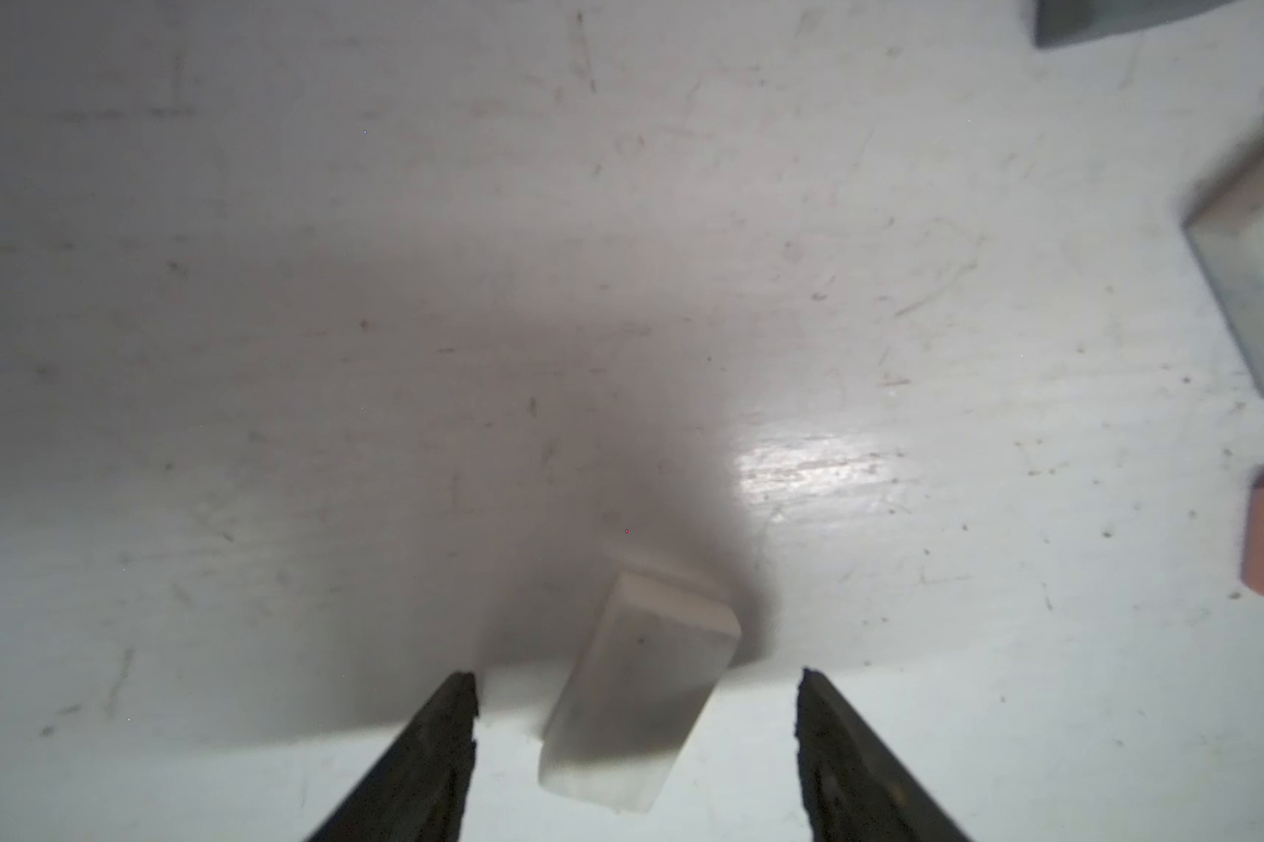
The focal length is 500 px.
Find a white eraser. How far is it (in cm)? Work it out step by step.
Pixel: (657, 656)
Edges: (586, 800), (688, 591)
Size in the image = √((688 − 586)² + (800 − 591)²) = 233 px
True size ≈ 4.7 cm
Distance from the camera = focal length × true size ÷ size in the image = 500 × 4.7 ÷ 233 = 10.1 cm
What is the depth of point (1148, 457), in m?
0.098
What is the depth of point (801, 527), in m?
0.097
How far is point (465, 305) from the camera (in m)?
0.079
